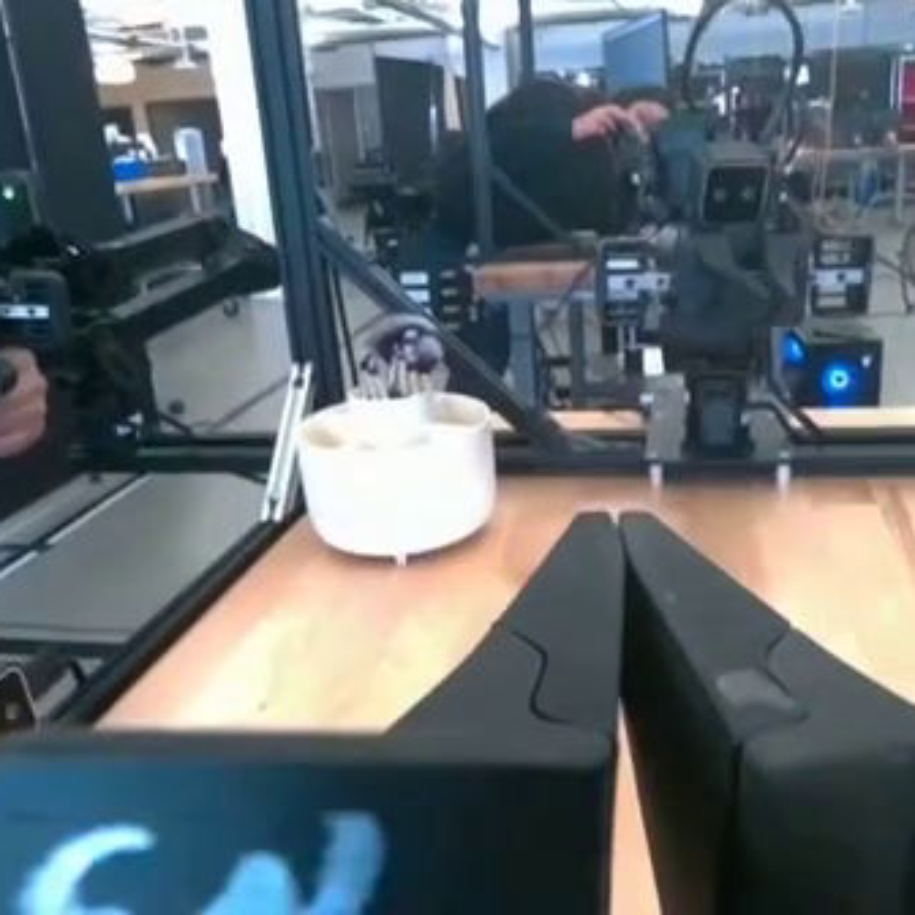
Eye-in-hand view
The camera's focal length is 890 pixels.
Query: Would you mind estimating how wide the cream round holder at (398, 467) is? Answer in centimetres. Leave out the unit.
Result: 14.0
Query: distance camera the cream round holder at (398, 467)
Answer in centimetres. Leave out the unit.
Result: 61.4
